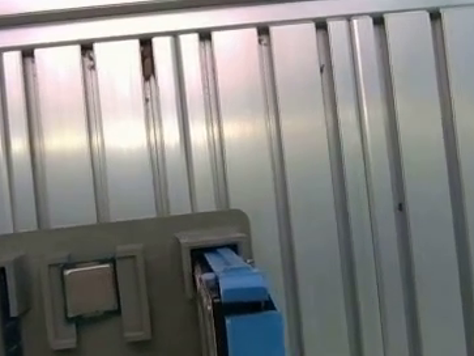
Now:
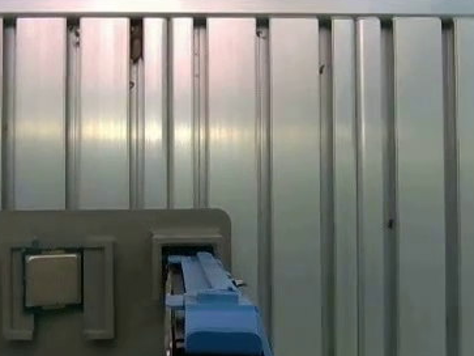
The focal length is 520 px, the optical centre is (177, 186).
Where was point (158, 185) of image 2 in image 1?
[181, 192]
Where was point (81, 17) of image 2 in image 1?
[94, 43]
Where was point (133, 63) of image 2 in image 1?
[146, 80]
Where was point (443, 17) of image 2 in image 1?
[430, 10]
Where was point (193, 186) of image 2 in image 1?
[214, 190]
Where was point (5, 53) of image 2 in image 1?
[26, 82]
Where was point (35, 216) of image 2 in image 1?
[70, 233]
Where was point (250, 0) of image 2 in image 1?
[249, 11]
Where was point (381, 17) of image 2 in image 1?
[373, 15]
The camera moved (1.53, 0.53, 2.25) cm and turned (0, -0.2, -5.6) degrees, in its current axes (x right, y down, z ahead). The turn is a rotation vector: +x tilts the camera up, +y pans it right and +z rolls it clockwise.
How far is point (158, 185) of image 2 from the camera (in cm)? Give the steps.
Same point in image 1: (181, 192)
Lens distortion: small
Corrected for the turn = (181, 192) rotated by (0, 0.2, 5.6) degrees = (182, 192)
Shift in x = 182 - 158 = 24 px
Pixels from centre = 182 - 177 = 5 px
Depth = (focal length * move right - pixels from centre * move ahead) / shift = (520 * 1.53 - 5 * 2.25) / 24 = (795.6 - 11.25) / 24 = 784.35 / 24 = 32.7 cm
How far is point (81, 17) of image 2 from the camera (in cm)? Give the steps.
Same point in image 1: (94, 43)
Lens distortion: small
Corrected for the turn = (94, 43) rotated by (0, 0.2, 5.6) degrees = (110, 36)
Shift in x = 110 - 81 = 29 px
Pixels from centre = 110 - 177 = -67 px
Depth = (focal length * move right - pixels from centre * move ahead) / shift = (520 * 1.53 - (-67) * 2.25) / 29 = (795.6 - (-150.75)) / 29 = 946.35 / 29 = 32.6 cm
